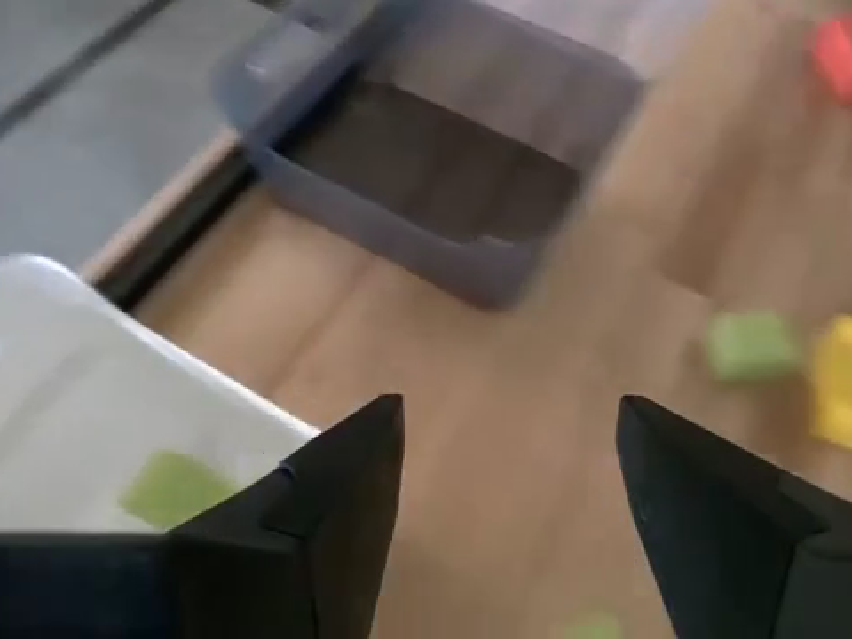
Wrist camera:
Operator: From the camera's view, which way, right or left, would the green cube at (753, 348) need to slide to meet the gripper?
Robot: left
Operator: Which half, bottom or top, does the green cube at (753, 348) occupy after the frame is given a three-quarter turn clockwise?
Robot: top
